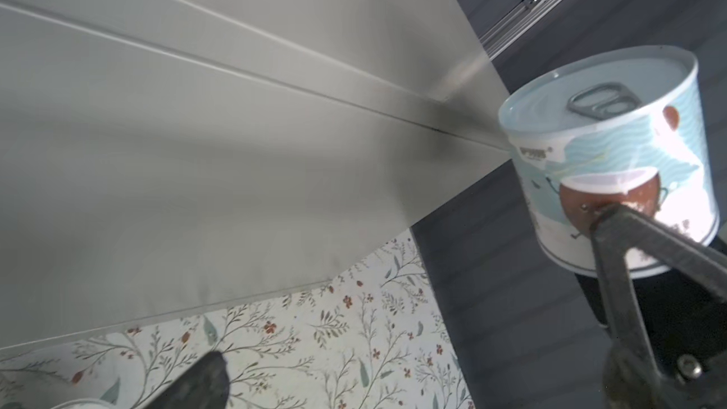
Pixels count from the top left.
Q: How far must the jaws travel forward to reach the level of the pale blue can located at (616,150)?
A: about 5.4 cm
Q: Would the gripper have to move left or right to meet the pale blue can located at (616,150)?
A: right
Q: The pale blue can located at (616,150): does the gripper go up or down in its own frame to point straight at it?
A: up
